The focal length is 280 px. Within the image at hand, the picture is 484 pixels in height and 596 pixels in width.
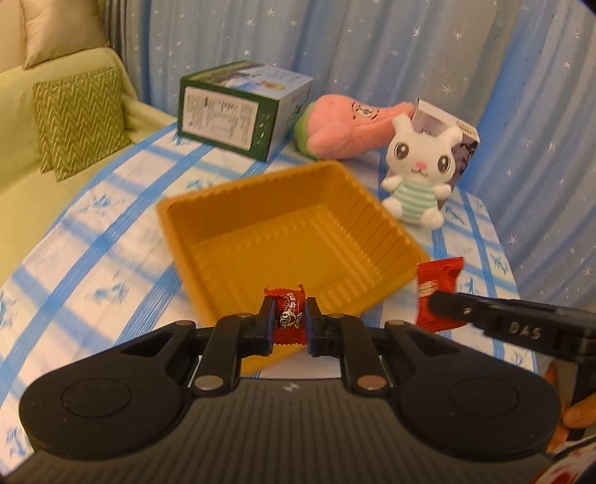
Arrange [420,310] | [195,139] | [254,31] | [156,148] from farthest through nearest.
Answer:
[254,31]
[195,139]
[156,148]
[420,310]

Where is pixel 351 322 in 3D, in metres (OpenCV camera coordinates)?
(0.022, 0.032, 0.098)

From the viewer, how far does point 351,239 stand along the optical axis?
1.325 feet

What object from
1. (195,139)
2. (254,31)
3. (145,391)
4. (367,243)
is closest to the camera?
(145,391)

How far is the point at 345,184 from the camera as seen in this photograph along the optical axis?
1.315ft

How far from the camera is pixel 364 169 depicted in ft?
1.90

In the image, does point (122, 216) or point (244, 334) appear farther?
point (122, 216)

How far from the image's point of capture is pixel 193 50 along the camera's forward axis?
85.8 cm

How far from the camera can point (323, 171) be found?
1.328 ft

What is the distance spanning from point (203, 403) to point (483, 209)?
783 millimetres

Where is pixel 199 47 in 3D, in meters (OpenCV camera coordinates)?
(-0.348, -0.717, 0.838)

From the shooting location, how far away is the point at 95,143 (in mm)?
872

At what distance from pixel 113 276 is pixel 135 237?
6.5 centimetres

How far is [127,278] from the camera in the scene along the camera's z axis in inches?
11.34

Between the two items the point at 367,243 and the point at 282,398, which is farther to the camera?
the point at 367,243

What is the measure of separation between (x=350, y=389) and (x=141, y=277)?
11.99 inches

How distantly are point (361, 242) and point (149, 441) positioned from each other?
380mm

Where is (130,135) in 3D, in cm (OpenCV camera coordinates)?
(-71.2, -44.7, 103.4)

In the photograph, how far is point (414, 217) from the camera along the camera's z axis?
44.5cm

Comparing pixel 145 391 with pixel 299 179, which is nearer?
pixel 145 391

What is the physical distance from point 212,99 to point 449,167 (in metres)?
0.43

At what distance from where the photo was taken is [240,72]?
0.51m

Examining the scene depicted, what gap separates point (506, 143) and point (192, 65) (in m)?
1.11
